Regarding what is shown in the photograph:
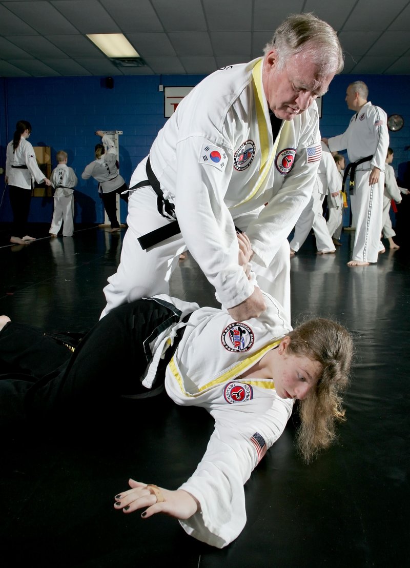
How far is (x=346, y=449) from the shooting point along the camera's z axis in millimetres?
1460

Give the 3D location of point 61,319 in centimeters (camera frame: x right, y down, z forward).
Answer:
(-88, 22, 276)

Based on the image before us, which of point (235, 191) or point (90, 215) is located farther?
point (90, 215)

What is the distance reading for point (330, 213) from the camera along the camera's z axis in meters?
7.51

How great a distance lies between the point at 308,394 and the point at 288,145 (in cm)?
87

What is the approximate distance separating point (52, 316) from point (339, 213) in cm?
585

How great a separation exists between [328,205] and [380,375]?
19.6ft

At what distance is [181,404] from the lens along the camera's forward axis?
157 cm

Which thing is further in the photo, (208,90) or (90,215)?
(90,215)

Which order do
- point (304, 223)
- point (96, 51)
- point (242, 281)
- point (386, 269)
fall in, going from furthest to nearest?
point (96, 51)
point (304, 223)
point (386, 269)
point (242, 281)

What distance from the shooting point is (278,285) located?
1854mm

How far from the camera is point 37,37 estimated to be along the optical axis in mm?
7762

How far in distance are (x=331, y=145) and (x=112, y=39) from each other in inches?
173

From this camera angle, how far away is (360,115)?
511cm

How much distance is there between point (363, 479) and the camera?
1300 millimetres

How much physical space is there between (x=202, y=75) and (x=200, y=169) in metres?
9.86

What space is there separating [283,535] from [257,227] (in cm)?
101

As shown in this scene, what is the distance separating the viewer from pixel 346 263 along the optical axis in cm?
526

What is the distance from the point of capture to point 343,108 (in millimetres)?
9984

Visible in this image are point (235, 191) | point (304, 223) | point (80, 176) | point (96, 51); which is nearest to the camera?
point (235, 191)

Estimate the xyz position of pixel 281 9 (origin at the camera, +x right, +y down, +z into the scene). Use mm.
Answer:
(1085, -3885, 6383)

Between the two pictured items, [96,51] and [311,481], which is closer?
[311,481]

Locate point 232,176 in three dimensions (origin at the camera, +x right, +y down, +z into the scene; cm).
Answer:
(9, -36, 152)
